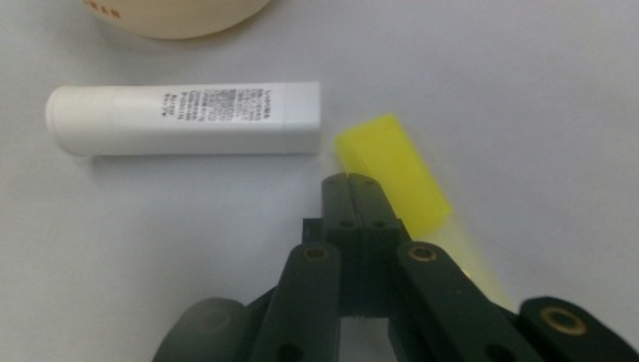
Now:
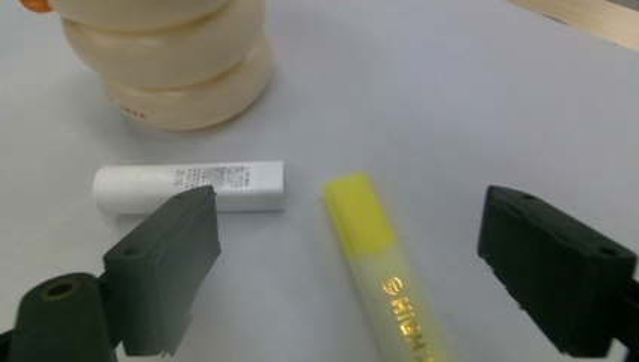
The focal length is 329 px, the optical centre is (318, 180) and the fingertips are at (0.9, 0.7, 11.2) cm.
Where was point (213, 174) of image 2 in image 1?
[218, 100]
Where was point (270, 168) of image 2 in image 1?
[301, 92]
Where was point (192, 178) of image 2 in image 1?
[187, 106]
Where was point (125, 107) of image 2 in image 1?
[91, 1]
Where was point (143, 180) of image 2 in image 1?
[118, 106]
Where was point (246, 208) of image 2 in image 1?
[265, 150]
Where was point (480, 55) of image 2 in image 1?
out of view
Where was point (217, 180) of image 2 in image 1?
[224, 109]
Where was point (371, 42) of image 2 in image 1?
out of view
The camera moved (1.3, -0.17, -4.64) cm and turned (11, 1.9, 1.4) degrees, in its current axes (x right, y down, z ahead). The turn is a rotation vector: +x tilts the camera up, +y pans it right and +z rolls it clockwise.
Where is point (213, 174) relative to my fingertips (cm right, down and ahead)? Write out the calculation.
Same point in image 1: (218, 100)
Lens distortion: small
Without the rotation = (218, 100) rotated by (-11, -1.9, -1.4) degrees = (208, 167)
Parallax in y = 167 - 174 = -7 px, too small to triangulate
Depth ≈ 15.4 cm
Right of the camera = (x - centre x) · depth / focal length = (213 - 318) · 15.4 / 329 = -4.9 cm
Down from the camera = (y - centre y) · depth / focal length = (174 - 180) · 15.4 / 329 = -0.3 cm
Offset = (right, down, depth) - fingertips = (-4.9, -0.3, 15.4) - (0.9, 0.7, 11.2) = (-5.8, -1.0, 4.2) cm
Would the fingertips close on that exact spot? no
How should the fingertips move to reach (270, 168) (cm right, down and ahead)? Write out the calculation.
Same point in image 1: (301, 92)
Lens distortion: small
Without the rotation = (301, 92) rotated by (-11, -1.9, -1.4) degrees = (289, 158)
Parallax in x = 289 - 270 = 19 px
Pixels from centre = 289 - 318 = -29 px
Depth = (focal length · move right - pixels from centre · move ahead) / parallax = (329 · 1.3 - (-29) · (-4.64)) / 19 = (427.7 - 134.56) / 19 = 293.14 / 19 = 15.4 cm
Right of the camera = (x - centre x) · depth / focal length = (270 - 318) · 15.4 / 329 = -2.2 cm
Down from the camera = (y - centre y) · depth / focal length = (168 - 180) · 15.4 / 329 = -0.6 cm
Offset = (right, down, depth) - fingertips = (-2.2, -0.6, 15.4) - (0.9, 0.7, 11.2) = (-3.1, -1.3, 4.2) cm
Would the fingertips close on that exact spot? no
